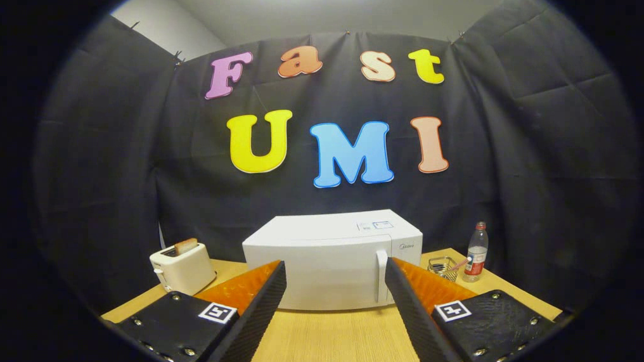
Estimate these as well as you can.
What is the direct line distance between the bottle seen at 476,251 and the white microwave seen at 331,258? Report lengths in inches.

15.8

Any idea how far the toaster seen at 182,267 is from the spot at 373,288? Report lengths in inches.

20.8

From this vantage point, how far off is the spot at 200,141? Report lengths in inches.

34.1

What's the z-distance of the bottle seen at 476,251 from the camera? Report lengths in inches.

16.5

Compare the depth of the spot at 467,154 and the spot at 373,288; which is closer to the camera?

spot at 373,288

What's the distance from my viewpoint to the white microwave seen at 331,258? Report lengths in inches.

15.9

